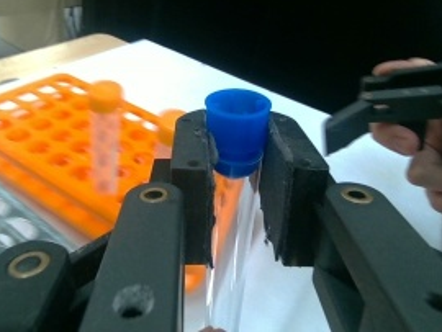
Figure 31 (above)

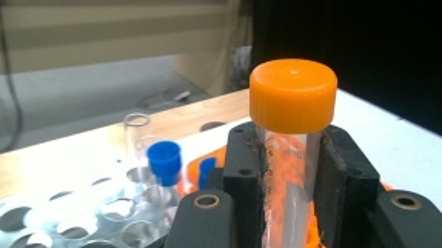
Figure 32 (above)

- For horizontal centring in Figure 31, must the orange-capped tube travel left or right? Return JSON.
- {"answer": "right"}
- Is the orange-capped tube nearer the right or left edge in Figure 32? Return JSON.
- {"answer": "right"}
